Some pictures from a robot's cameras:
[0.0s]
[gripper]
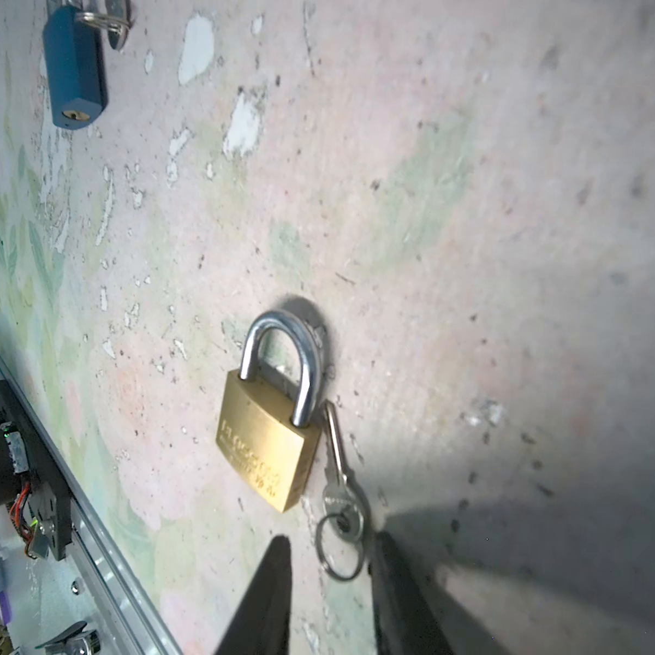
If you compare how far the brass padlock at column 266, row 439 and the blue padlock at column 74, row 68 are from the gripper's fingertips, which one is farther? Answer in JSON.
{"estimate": "blue padlock"}
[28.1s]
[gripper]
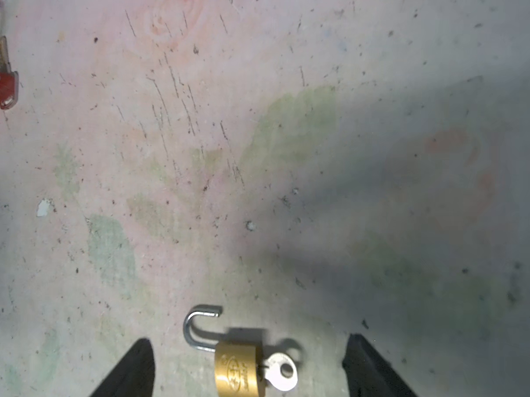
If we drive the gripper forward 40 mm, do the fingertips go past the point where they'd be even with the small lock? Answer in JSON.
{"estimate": true}
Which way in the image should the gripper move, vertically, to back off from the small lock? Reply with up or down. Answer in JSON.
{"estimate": "up"}
